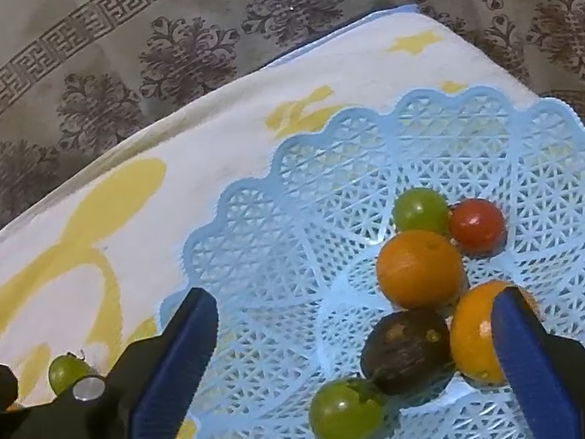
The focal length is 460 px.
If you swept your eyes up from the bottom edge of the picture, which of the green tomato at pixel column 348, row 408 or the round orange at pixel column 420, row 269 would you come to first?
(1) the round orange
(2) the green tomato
2
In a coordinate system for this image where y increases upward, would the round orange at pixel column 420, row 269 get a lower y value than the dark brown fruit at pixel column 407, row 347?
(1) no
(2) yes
1
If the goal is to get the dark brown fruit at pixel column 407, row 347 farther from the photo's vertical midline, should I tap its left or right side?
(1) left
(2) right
1
